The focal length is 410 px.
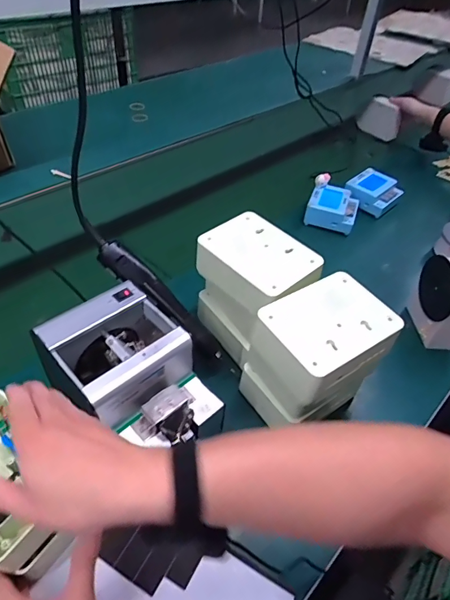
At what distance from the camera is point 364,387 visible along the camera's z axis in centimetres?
60.0

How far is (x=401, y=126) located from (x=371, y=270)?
589mm

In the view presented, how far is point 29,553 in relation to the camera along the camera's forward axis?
0.381 meters

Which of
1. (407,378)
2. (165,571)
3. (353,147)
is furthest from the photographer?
(353,147)

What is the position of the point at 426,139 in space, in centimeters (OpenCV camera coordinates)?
(53.6, -42.7, 109.3)

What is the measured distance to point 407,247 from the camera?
905 mm

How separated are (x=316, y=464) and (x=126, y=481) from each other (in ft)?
0.450

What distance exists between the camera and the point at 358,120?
1.281m

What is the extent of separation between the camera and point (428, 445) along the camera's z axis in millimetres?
303

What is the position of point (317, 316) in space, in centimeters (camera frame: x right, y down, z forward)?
(10.2, 1.8, 45.3)

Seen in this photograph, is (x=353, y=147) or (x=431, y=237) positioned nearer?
(x=431, y=237)

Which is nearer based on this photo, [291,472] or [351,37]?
[291,472]

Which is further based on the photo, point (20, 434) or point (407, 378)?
point (407, 378)

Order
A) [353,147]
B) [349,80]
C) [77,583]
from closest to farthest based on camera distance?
[77,583] → [353,147] → [349,80]

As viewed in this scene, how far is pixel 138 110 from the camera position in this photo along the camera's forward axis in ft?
4.036

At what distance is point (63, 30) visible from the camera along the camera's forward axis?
5.556 feet

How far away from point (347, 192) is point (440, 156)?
40.0 centimetres

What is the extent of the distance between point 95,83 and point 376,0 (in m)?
1.177

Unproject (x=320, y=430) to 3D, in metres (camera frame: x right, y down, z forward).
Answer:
(0.074, 0.100, 0.316)

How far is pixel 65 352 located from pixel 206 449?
23.0 centimetres

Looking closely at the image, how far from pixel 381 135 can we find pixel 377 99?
0.101 metres

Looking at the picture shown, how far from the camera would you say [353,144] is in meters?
1.206

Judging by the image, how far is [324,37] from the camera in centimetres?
199.6
